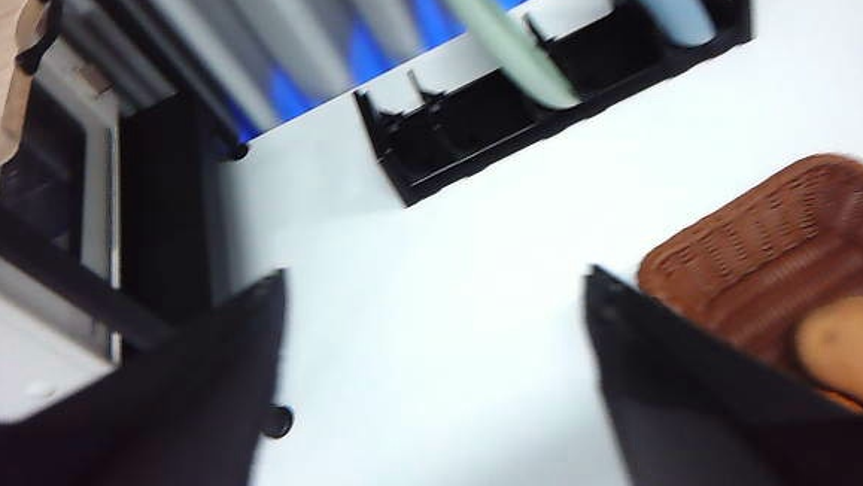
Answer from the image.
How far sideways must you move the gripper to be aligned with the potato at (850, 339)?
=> right by 26.4 centimetres
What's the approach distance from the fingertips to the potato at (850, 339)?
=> ~25.0 centimetres
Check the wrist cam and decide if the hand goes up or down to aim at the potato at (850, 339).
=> down
